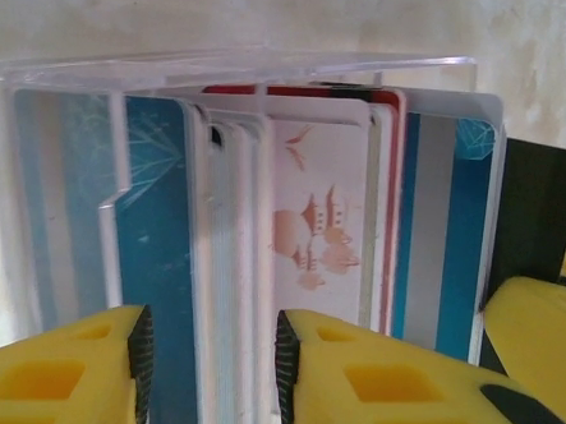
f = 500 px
Query: Does the TCP fall short of the blue card at (447,151) after 80 millimetres along its heading? Reply YES or NO.
Result: NO
Query: Is it a move to the right to line the TCP up with the blue card at (447,151)? Reply YES or NO.
Result: YES
Query: From the gripper's perspective, how far above or below its aim is the blue card at (447,151)?
Result: Just 20 millimetres up.
